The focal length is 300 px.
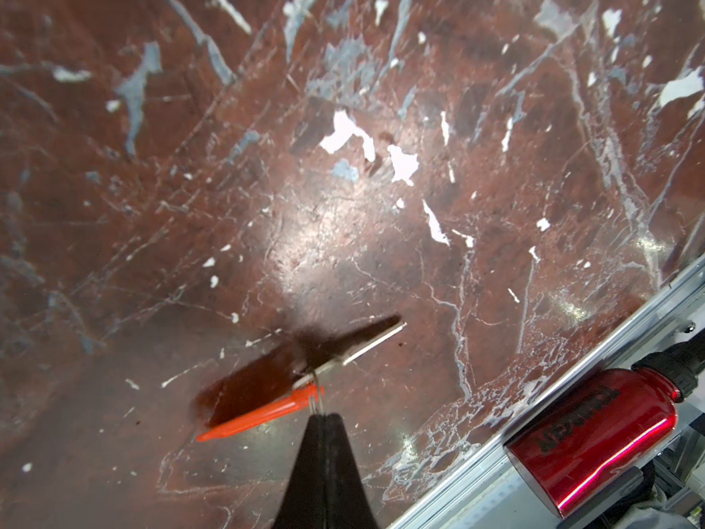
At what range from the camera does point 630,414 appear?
229 millimetres

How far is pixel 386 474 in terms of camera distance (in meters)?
0.193

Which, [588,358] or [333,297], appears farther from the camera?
[588,358]

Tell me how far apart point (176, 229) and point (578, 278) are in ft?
0.653

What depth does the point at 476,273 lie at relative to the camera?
0.137 m

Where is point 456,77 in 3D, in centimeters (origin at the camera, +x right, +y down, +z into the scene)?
(3.0, -5.1, 9.0)

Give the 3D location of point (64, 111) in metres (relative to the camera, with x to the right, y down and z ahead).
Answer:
(-0.060, -0.029, 0.056)

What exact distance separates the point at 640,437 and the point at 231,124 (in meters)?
0.312

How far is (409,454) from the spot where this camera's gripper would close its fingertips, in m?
0.125

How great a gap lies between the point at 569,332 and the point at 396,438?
128 mm

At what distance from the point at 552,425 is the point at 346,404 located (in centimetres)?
18.7

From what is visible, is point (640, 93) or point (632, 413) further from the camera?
point (632, 413)

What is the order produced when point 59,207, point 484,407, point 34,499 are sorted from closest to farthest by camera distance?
point 59,207, point 34,499, point 484,407

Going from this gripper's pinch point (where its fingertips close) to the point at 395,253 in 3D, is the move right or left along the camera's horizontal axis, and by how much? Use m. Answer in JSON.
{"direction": "right", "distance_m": 0.025}

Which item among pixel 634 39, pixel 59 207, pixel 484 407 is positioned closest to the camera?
pixel 59 207

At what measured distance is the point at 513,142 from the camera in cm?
11.1

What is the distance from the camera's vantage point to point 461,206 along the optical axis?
115mm

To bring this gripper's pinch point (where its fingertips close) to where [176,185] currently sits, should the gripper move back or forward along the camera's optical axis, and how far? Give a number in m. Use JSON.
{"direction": "back", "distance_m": 0.023}

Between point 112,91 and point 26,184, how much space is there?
27mm

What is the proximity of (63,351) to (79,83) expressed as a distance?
66mm

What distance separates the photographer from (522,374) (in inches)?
8.08

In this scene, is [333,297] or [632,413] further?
[632,413]

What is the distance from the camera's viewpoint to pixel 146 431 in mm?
100

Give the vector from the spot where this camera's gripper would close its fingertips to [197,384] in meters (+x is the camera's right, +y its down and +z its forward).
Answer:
(-0.045, -0.011, 0.006)

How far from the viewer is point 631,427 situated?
22.7 cm

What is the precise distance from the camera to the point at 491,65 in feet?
0.307

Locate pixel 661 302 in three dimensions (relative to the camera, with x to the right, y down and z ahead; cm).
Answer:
(22.9, 2.7, 24.4)
